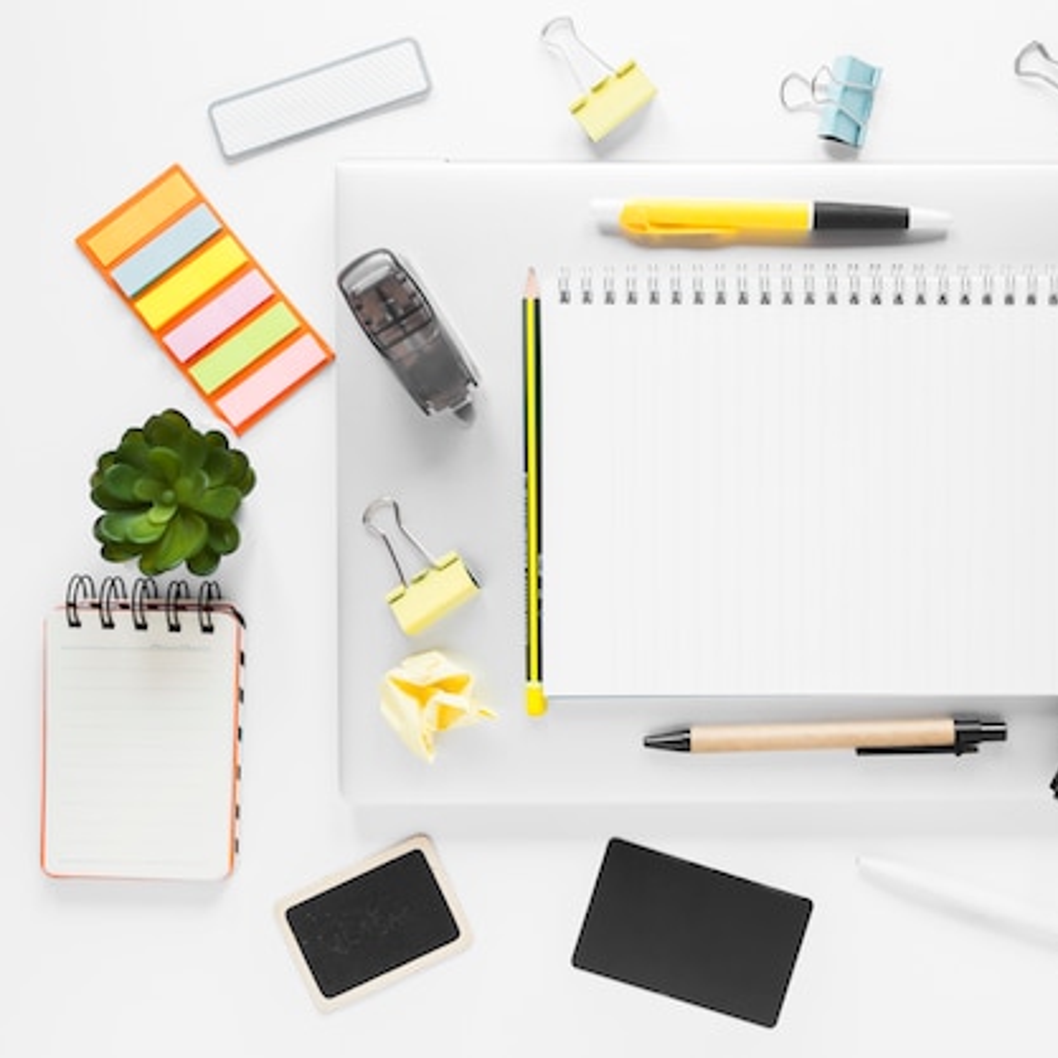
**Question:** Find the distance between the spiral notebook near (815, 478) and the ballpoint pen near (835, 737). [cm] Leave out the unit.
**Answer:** 10.0

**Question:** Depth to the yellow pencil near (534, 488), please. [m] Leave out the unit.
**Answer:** 0.839

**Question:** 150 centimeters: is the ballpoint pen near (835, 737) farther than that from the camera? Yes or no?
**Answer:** no

